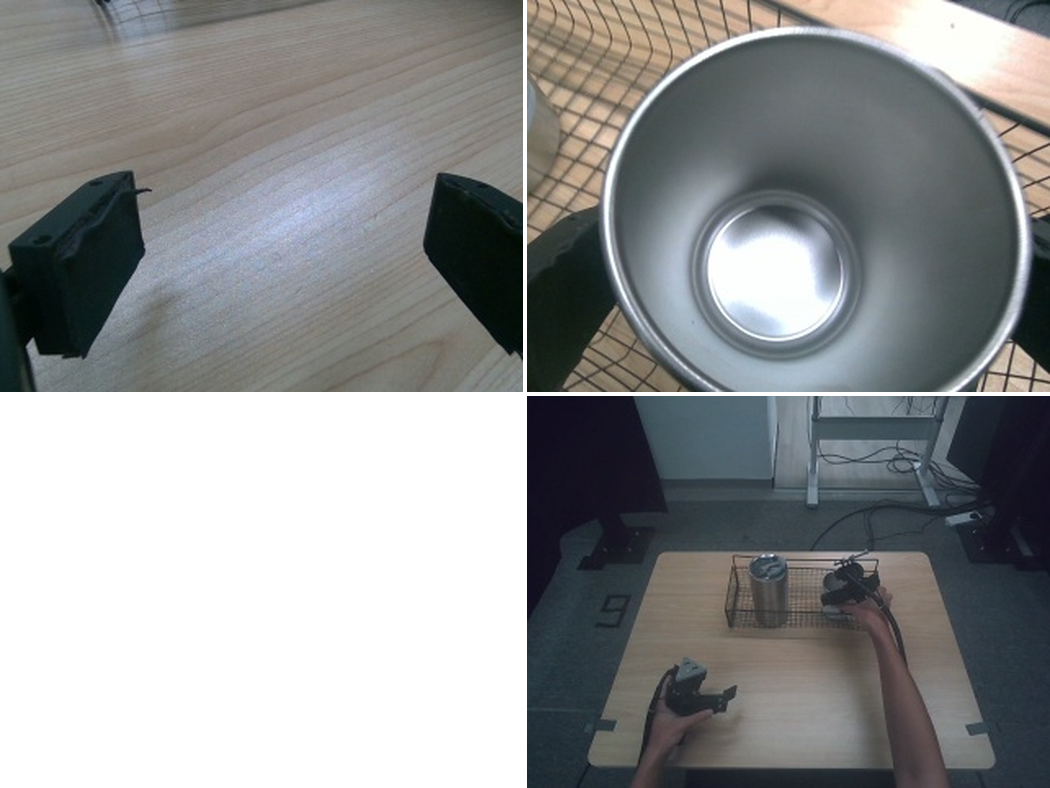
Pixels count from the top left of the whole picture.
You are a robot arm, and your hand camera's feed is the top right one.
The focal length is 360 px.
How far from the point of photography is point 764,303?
11.0 centimetres

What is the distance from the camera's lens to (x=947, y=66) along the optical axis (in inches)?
8.89

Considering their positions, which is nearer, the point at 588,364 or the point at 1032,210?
the point at 588,364

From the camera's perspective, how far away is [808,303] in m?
0.112

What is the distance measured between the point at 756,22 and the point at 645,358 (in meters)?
0.199

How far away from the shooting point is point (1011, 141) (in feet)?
0.689

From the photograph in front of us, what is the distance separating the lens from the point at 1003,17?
1226 mm

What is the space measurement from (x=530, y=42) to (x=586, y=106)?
0.201 feet

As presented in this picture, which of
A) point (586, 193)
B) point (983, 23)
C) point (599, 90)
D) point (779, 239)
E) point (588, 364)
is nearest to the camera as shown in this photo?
point (779, 239)

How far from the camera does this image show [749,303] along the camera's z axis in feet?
0.360

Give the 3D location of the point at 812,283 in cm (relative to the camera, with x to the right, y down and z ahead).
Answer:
(0.7, 2.8, 11.4)

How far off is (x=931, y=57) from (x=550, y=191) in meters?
0.231

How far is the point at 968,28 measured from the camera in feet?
0.781

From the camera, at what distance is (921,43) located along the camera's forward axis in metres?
0.230

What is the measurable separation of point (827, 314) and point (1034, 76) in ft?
0.705

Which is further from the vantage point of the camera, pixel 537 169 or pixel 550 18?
pixel 550 18

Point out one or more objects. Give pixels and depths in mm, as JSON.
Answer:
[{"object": "cup", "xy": [776, 270], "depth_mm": 115}]

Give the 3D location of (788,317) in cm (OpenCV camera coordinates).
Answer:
(0.0, 3.7, 10.9)
